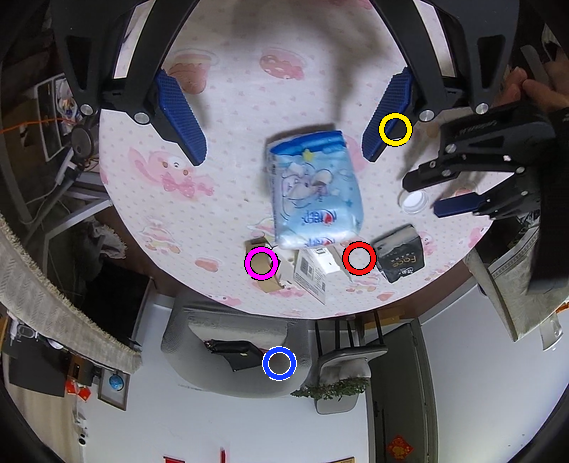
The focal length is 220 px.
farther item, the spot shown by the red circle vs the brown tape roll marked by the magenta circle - the spot shown by the red circle
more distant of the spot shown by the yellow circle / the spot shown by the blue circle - the spot shown by the blue circle
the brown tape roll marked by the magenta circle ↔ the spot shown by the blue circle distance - 1.12 m
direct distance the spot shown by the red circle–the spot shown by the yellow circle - 0.20 m
